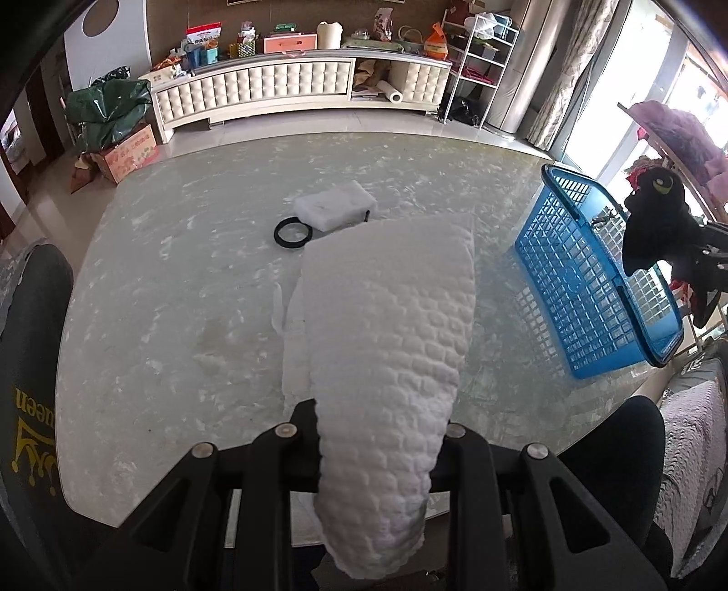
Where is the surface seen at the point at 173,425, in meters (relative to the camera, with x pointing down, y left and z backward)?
(0.110, 0.175, -0.190)

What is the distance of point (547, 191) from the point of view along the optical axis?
0.25m

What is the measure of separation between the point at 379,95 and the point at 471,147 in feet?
3.95

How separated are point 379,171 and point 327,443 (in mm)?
396

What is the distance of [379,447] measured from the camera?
0.220ft

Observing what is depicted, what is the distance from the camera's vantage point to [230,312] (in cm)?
25.1

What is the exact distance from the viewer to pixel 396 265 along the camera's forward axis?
0.09 m

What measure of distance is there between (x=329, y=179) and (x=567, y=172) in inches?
12.78

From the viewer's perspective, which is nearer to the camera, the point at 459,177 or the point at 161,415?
the point at 161,415

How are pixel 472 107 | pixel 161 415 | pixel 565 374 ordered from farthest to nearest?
pixel 472 107
pixel 565 374
pixel 161 415

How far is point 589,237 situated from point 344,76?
1.46 metres

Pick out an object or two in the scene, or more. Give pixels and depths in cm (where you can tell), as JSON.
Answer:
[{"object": "plush toy", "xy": [654, 218]}, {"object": "black ring", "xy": [294, 232]}, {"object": "basket", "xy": [587, 282], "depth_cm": 22.3}, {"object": "marble table", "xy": [182, 273], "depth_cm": 26.2}, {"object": "white quilted cloth", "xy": [391, 345], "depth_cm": 7.8}, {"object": "white foam block", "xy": [335, 206], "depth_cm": 30.7}]

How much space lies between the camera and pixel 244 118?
1.18 metres

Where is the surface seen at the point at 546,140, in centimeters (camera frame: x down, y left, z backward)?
(-116.8, -128.5, -142.9)

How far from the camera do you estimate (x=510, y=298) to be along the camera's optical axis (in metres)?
0.30

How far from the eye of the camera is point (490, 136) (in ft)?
4.81

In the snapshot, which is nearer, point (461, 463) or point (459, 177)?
point (461, 463)

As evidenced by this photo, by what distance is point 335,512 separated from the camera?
0.06 m
